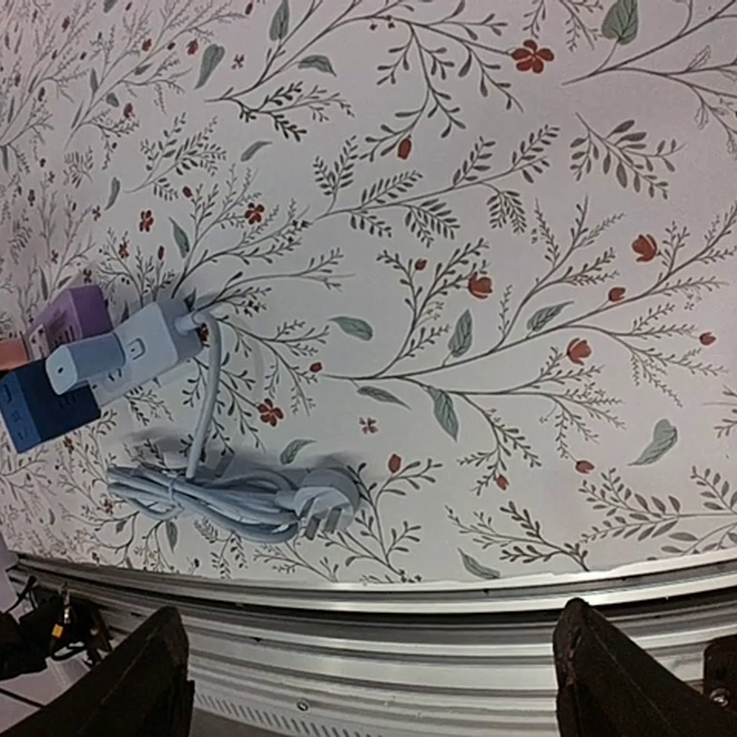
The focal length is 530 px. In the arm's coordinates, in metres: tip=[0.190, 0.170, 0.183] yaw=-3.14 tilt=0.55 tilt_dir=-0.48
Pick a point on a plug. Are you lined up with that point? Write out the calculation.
Plug: pixel (326, 498)
Where the gripper would land: (540, 411)
Offset right in the picture ≈ -0.111 m
Offset up in the picture ≈ -0.057 m
Picture right, in the arm's axes = (cos(yaw), sin(yaw)) = (cos(-3.14), sin(-3.14)) = (-1.000, -0.002)
Picture up, in the arm's axes = (-sin(yaw), cos(yaw)) = (0.002, -1.000)
Move = offset right × picture right + offset up × picture up = -0.111 × (-1.000, -0.002) + (-0.057) × (0.002, -1.000) = (0.111, 0.057) m
Target = tip + move = (0.190, 0.170) + (0.111, 0.057) = (0.301, 0.227) m
Length of the move = √(0.111² + 0.057²) = 0.125 m
Lined up (within 0.02 m)? 0.125 ≥ 0.02, so no
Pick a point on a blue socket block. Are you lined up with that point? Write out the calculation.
Blue socket block: pixel (40, 415)
Where the gripper would land: (540, 411)
Offset right in the picture ≈ -0.322 m
Offset up in the picture ≈ -0.022 m
Picture right, in the arm's axes = (cos(yaw), sin(yaw)) = (cos(-3.14), sin(-3.14)) = (-1.000, -0.002)
Picture up, in the arm's axes = (-sin(yaw), cos(yaw)) = (0.002, -1.000)
Move = offset right × picture right + offset up × picture up = -0.322 × (-1.000, -0.002) + (-0.022) × (0.002, -1.000) = (0.322, 0.023) m
Target = tip + move = (0.190, 0.170) + (0.322, 0.023) = (0.512, 0.193) m
Length of the move = √(0.322² + 0.023²) = 0.323 m
Lined up (within 0.02 m)? 0.323 ≥ 0.02, so no
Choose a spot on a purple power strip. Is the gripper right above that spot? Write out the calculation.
Purple power strip: pixel (77, 315)
Where the gripper would land: (540, 411)
Offset right in the picture ≈ -0.330 m
Offset up in the picture ≈ 0.045 m
Picture right, in the arm's axes = (cos(yaw), sin(yaw)) = (cos(-3.14), sin(-3.14)) = (-1.000, -0.002)
Picture up, in the arm's axes = (-sin(yaw), cos(yaw)) = (0.002, -1.000)
Move = offset right × picture right + offset up × picture up = -0.330 × (-1.000, -0.002) + 0.045 × (0.002, -1.000) = (0.330, -0.044) m
Target = tip + move = (0.190, 0.170) + (0.330, -0.044) = (0.520, 0.126) m
Length of the move = √(0.330² + (-0.044)²) = 0.333 m
Lined up (within 0.02 m)? 0.333 ≥ 0.02, so no
